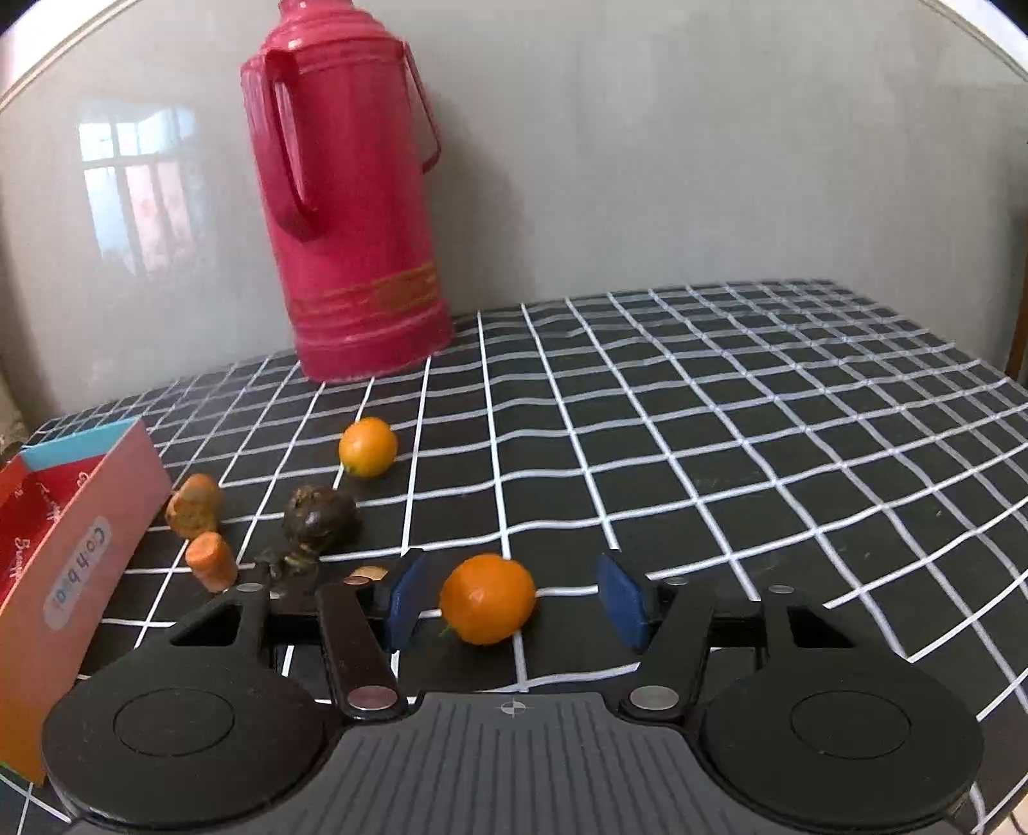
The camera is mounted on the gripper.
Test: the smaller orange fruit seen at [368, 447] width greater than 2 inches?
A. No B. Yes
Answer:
A
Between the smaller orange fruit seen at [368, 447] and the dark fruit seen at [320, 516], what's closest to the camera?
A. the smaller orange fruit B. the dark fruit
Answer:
B
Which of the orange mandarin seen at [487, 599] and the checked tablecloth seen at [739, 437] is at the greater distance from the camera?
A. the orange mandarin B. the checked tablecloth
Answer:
B
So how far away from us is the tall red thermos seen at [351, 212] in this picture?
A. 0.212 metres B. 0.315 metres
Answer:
B
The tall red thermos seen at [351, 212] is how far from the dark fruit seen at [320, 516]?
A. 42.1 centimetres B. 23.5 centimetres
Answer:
B
